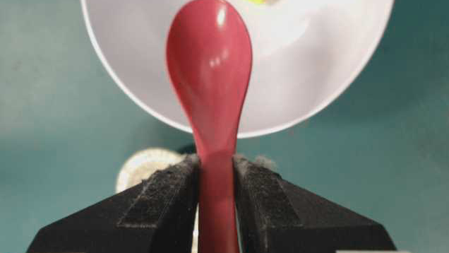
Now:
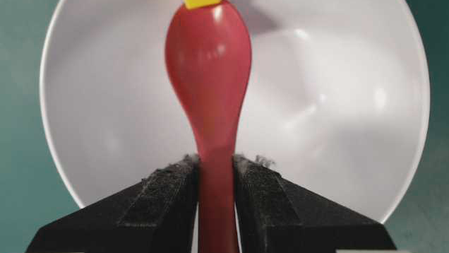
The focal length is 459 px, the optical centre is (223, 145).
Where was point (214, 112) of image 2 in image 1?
moved
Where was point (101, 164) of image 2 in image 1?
[116, 1]
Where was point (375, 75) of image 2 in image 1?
out of view
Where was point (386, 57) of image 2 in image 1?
out of view
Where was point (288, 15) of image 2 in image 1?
out of view
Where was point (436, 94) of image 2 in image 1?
out of view
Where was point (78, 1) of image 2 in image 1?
out of view
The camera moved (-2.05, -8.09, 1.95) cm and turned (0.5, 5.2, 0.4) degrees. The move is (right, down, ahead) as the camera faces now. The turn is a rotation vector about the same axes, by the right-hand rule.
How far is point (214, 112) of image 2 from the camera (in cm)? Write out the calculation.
Same point in image 1: it moved, so can't triangulate
Depth by eye ≈ 17.3 cm
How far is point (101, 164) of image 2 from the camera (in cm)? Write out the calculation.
Same point in image 1: (116, 1)
Lens distortion: small
With the camera's turn undone = (116, 1) rotated by (-0.5, -5.2, -0.4) degrees = (70, 3)
Parallax in y = 3 − 164 = -161 px
Pixels from centre = 3 − 145 = -142 px
Depth = (focal length × move down − pixels from centre × move ahead) / parallax = (459 × (-8.09) − (-142) × 1.95) / (-161) = (-3713.31 − (-276.9)) / (-161) = -3436.41 / (-161) = 21.3 cm
